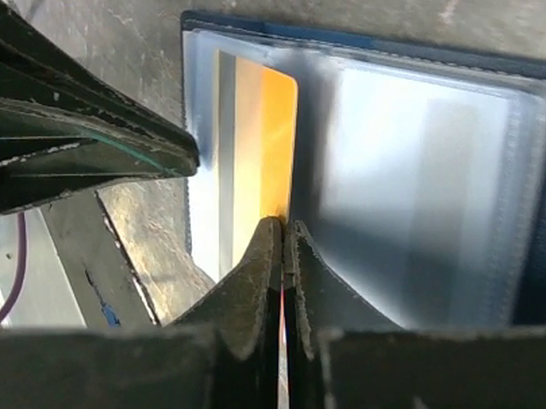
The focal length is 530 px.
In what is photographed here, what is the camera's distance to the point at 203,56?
19.1 cm

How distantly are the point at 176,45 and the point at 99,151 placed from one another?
61 mm

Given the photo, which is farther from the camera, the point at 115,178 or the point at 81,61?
the point at 81,61

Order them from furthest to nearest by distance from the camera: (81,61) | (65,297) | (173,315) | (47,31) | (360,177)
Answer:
(65,297) > (47,31) > (81,61) > (173,315) > (360,177)

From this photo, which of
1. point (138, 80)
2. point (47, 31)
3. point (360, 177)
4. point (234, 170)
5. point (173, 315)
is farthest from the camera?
point (47, 31)

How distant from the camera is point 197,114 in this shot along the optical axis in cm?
20.2

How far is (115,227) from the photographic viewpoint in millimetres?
324

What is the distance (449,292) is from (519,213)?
2.6 cm

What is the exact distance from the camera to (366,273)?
140 mm

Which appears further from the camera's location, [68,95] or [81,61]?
[81,61]

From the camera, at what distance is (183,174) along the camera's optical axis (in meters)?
0.194

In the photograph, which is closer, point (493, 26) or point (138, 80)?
point (493, 26)

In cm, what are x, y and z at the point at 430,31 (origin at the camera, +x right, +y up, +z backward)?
(3.6, 3.9, -11.7)

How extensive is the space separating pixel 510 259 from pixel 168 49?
16.6cm

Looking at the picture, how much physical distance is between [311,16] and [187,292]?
15.3cm

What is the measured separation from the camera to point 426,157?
0.116 m

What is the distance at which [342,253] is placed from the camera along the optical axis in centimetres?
14.7

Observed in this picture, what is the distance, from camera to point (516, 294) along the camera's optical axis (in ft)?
0.353

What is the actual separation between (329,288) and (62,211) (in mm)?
350

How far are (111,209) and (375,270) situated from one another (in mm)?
222

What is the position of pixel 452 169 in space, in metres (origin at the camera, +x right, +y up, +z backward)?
(0.038, 0.008, -0.112)

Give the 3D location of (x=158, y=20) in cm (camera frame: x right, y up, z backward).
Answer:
(-4.9, 7.9, -22.3)

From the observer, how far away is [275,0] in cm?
15.8
